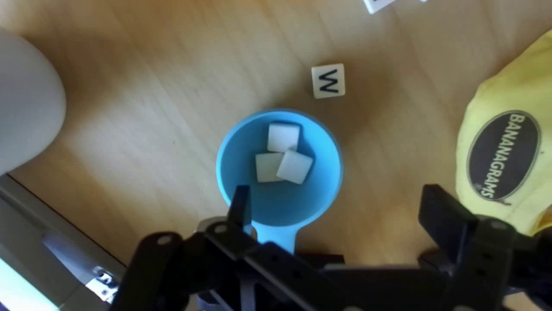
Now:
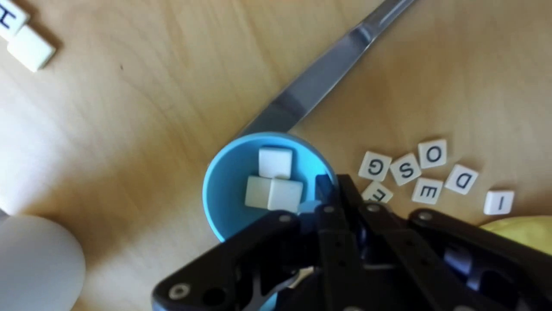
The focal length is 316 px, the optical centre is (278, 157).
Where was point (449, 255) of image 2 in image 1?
on the gripper
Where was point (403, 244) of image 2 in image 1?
on the gripper
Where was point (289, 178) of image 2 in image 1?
moved
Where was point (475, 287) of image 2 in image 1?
on the gripper
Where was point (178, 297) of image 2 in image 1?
on the gripper
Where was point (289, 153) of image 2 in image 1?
moved
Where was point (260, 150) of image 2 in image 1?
moved
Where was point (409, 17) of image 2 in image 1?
out of view
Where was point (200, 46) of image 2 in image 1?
out of view
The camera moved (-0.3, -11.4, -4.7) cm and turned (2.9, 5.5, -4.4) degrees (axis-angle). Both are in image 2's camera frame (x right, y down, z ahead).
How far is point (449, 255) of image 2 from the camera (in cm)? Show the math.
Match in image 1: it moves with the camera, so can't triangulate
Depth ≈ 11.3 cm
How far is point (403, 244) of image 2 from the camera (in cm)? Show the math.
Match in image 1: it moves with the camera, so can't triangulate
Depth ≈ 9.8 cm
